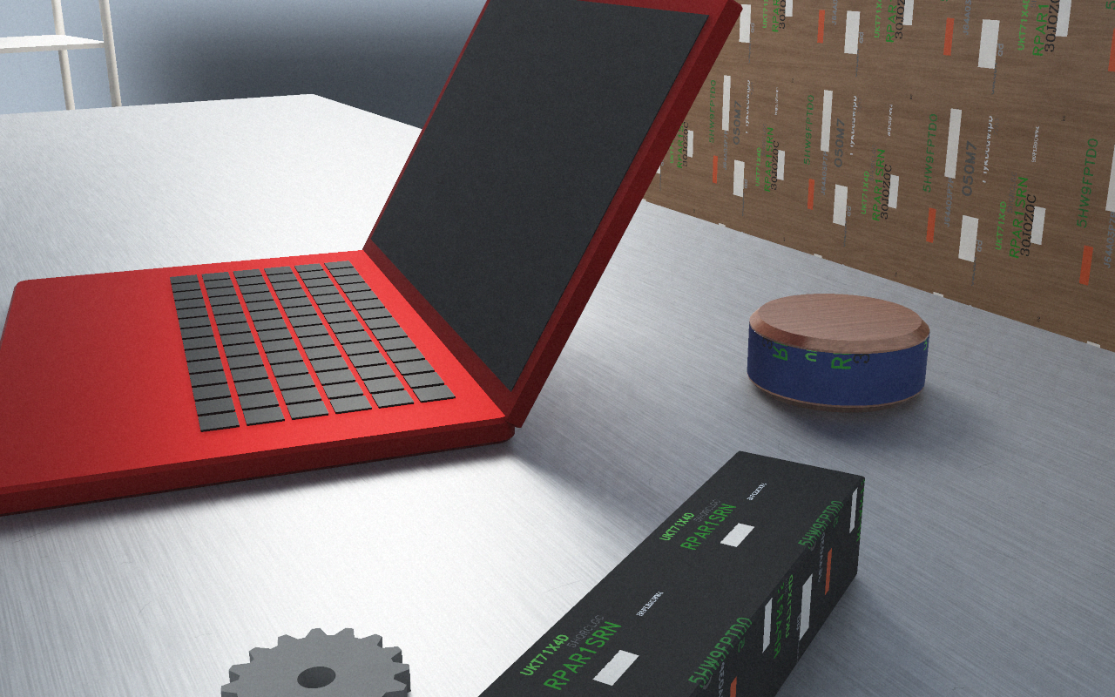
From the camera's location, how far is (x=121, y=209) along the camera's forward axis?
0.995m

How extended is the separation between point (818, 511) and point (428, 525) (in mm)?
151

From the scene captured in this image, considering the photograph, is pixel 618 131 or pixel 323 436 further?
pixel 618 131

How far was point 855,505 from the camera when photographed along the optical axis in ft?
1.293

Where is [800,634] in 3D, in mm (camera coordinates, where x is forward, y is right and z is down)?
(359, 73, 86)

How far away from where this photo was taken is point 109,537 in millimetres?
442

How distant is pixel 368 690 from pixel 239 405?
228mm

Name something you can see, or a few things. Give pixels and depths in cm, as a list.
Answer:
- laptop (384, 313): 66.4 cm

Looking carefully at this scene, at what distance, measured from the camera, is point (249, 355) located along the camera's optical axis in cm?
60.0

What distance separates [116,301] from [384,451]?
0.274 meters

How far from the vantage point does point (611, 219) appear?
508 mm

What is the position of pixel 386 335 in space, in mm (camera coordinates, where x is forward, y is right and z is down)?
(626, -89, -7)

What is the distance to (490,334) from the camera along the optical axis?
1.861 ft

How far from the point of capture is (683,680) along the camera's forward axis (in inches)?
11.37

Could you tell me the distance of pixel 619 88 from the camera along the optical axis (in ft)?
1.808

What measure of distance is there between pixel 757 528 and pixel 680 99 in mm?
210

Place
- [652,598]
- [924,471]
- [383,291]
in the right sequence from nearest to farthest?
[652,598], [924,471], [383,291]

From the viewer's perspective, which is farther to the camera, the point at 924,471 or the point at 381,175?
the point at 381,175
